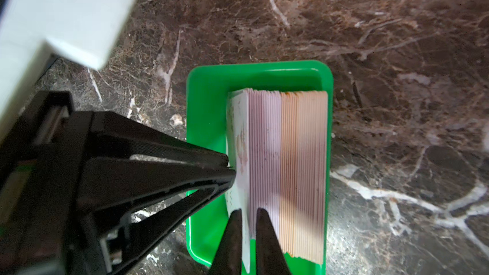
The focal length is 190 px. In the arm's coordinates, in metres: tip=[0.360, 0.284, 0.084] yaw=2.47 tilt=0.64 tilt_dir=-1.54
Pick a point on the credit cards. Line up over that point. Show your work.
Credit cards: at (287, 169)
Spot straight below the gripper: (260, 203)
Gap right in the image ~ 0.016 m
Gap up in the image ~ 0.020 m
Image right, in the arm's axes = (cos(yaw), sin(yaw)) = (cos(2.47), sin(2.47)) = (-0.783, 0.622)
Image up, in the arm's axes = (-sin(yaw), cos(yaw)) = (-0.622, -0.783)
Move = gap right * image right + gap up * image up = 0.016 * (-0.783, 0.622) + 0.020 * (-0.622, -0.783) = (-0.025, -0.006) m
Goal = tip + move = (0.360, 0.284) + (-0.025, -0.006) = (0.335, 0.278) m
Distance to move = sqrt((-0.025)**2 + (-0.006)**2) = 0.026 m
Lined up to begin with (within 0.02 m)? 0.026 >= 0.02, so no
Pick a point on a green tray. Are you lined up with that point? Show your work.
Green tray: at (206, 109)
Spot straight below the gripper: (260, 203)
Gap right in the image ~ -0.050 m
Gap up in the image ~ 0.051 m
Image right, in the arm's axes = (cos(yaw), sin(yaw)) = (cos(2.47), sin(2.47)) = (-0.783, 0.622)
Image up, in the arm's axes = (-sin(yaw), cos(yaw)) = (-0.622, -0.783)
Move = gap right * image right + gap up * image up = -0.050 * (-0.783, 0.622) + 0.051 * (-0.622, -0.783) = (0.007, -0.071) m
Goal = tip + move = (0.360, 0.284) + (0.007, -0.071) = (0.367, 0.213) m
Distance to move = sqrt(0.007**2 + (-0.071)**2) = 0.071 m
Lined up (within 0.02 m)? 0.071 >= 0.02, so no
